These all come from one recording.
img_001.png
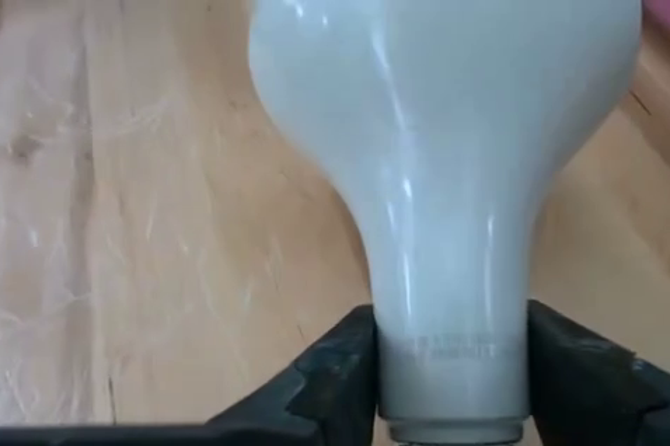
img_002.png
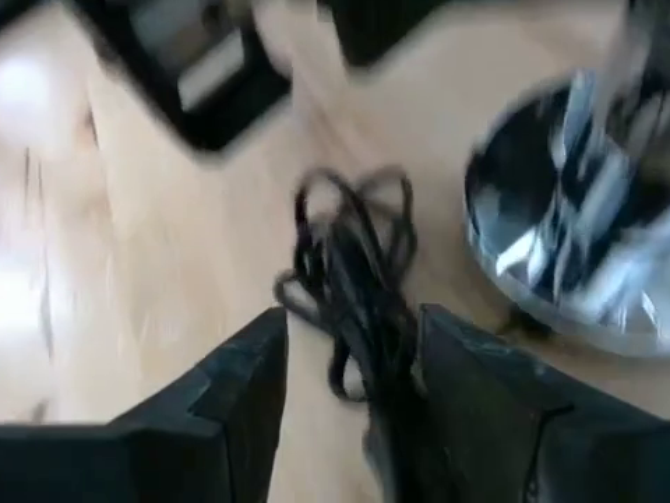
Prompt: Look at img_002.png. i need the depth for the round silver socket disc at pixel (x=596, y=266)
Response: 12.9 centimetres

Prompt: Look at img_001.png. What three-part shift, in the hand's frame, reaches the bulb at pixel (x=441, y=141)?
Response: 0.4 centimetres left, 4.5 centimetres up, 0.8 centimetres back

